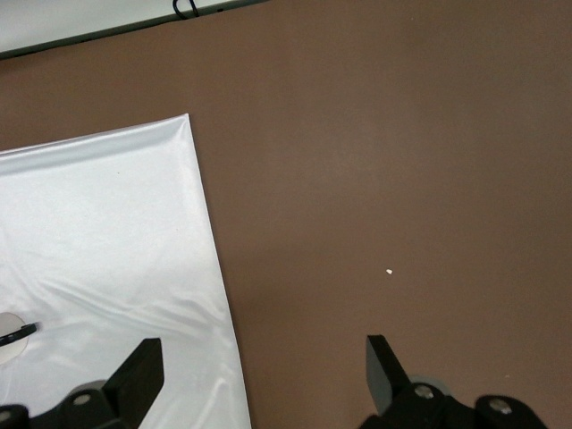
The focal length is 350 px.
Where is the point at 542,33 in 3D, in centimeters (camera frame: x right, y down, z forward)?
(45.4, -32.5, 61.2)

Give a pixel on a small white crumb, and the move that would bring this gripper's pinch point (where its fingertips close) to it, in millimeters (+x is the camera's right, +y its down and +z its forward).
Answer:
(390, 271), offset (197, 42, 469)

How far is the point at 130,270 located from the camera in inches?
25.16

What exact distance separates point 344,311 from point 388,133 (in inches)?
13.15

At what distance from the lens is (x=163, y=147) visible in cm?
62.9

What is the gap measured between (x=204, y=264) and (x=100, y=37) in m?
0.463

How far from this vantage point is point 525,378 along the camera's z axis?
0.635 metres

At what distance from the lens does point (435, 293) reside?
24.90 inches

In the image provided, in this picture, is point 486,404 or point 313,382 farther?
point 313,382

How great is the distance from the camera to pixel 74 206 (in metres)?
0.636

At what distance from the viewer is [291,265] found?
0.635 metres

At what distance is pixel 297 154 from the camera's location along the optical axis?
62.8 centimetres

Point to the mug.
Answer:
[8, 349]

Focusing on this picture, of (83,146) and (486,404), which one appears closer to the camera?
(486,404)

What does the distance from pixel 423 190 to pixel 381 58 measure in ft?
0.821

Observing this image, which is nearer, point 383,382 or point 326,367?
point 383,382

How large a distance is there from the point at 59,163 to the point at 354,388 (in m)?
0.689

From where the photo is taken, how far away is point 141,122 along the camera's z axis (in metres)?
0.631

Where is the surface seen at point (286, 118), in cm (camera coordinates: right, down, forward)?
(-0.3, -17.6, 62.6)
